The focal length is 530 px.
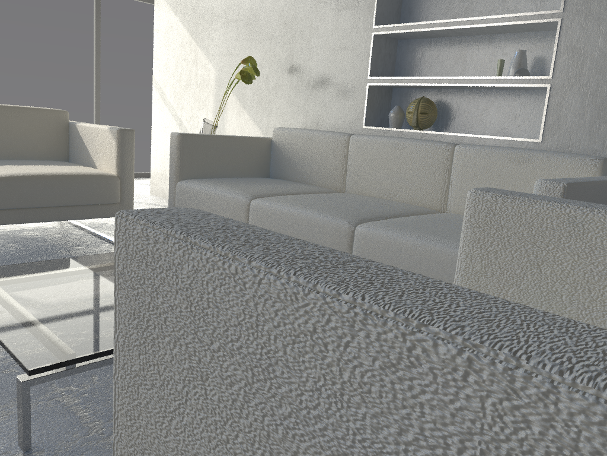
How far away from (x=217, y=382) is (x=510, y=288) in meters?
0.66

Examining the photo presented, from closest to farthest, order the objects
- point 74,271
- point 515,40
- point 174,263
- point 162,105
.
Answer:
point 174,263, point 74,271, point 515,40, point 162,105

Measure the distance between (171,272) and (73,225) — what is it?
2901 millimetres

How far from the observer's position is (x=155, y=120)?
4275 mm

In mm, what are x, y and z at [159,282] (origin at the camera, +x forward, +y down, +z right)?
(434, 45, -119)

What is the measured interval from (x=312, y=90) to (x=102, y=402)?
7.27 feet

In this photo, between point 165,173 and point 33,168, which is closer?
point 33,168

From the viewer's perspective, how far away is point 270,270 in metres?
0.34

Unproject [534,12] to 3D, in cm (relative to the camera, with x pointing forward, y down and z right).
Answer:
(213, -87, 94)

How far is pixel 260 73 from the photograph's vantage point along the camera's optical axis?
10.9ft

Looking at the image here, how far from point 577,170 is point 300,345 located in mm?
1828

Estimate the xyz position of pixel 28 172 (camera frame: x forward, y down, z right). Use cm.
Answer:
(233, -25, -122)

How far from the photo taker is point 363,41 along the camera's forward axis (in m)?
2.74

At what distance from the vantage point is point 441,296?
30 centimetres

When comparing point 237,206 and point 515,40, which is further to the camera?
point 515,40

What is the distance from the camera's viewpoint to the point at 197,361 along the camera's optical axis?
1.32 ft

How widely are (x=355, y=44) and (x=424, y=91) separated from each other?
1.45ft

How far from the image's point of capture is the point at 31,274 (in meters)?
1.54

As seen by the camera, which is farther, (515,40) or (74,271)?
(515,40)

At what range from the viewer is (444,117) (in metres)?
2.69

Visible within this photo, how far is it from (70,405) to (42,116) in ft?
6.90

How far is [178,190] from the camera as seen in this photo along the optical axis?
2567 mm

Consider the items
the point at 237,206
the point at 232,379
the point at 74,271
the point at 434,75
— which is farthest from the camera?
the point at 434,75
